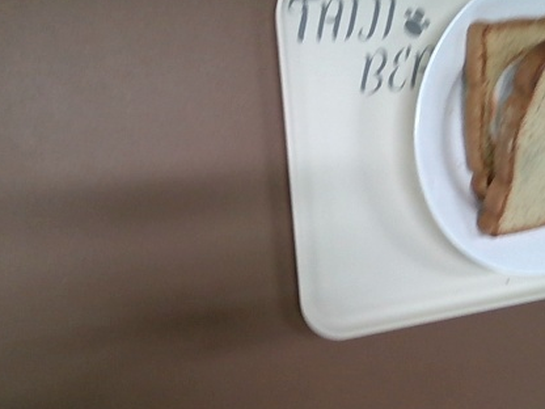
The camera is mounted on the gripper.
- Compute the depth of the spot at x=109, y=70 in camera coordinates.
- About 12.9 inches.
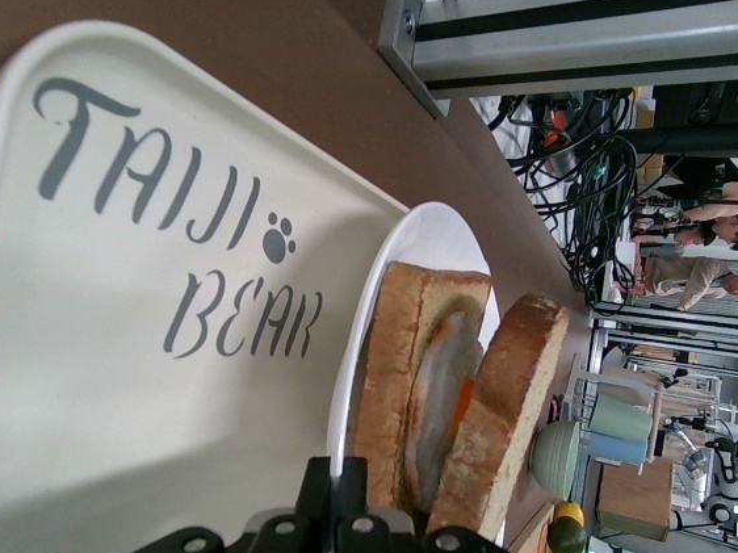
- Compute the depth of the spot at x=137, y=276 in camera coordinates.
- About 5.8 inches.
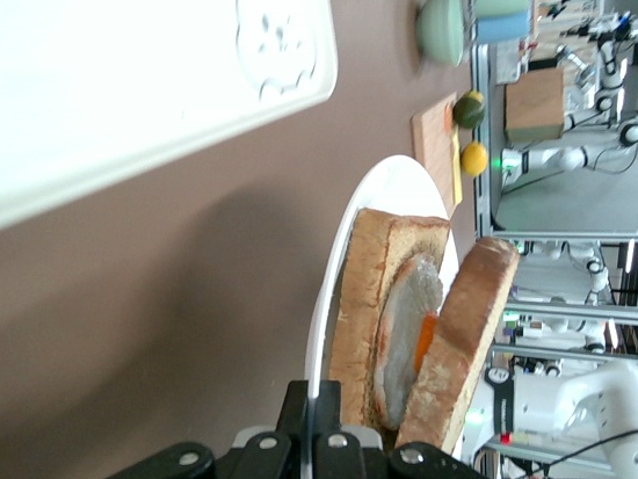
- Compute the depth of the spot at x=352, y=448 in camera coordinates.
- About 4.5 inches.
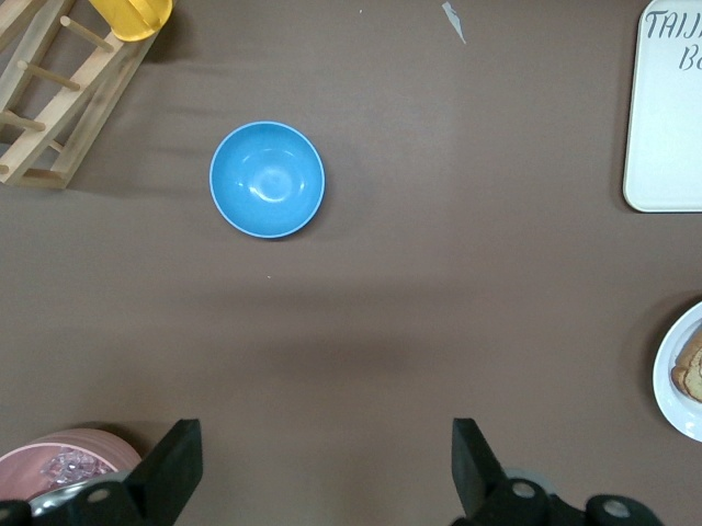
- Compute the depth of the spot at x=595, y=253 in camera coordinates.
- About 22.4 inches.
